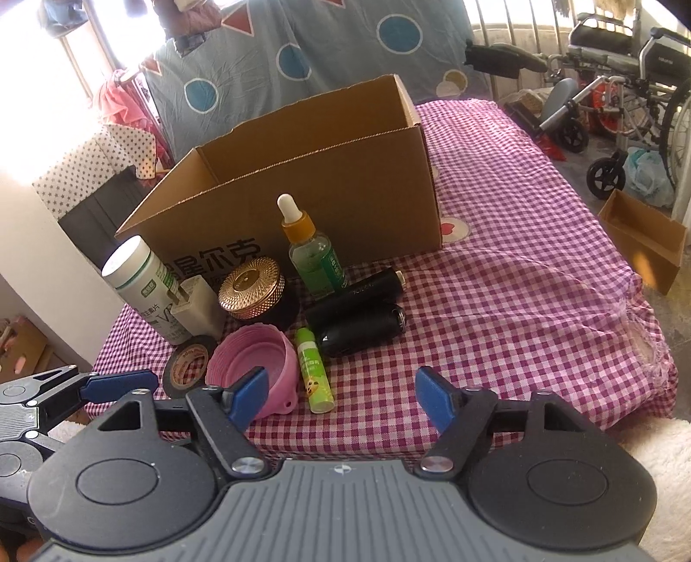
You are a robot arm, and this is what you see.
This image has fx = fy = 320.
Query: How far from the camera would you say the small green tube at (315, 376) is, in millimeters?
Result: 200
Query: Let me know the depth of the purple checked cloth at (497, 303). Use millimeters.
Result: 217
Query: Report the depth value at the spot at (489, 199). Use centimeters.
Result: 29.5
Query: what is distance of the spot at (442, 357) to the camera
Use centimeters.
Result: 20.0
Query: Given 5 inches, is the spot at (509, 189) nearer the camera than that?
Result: No
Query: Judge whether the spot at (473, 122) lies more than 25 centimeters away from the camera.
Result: Yes
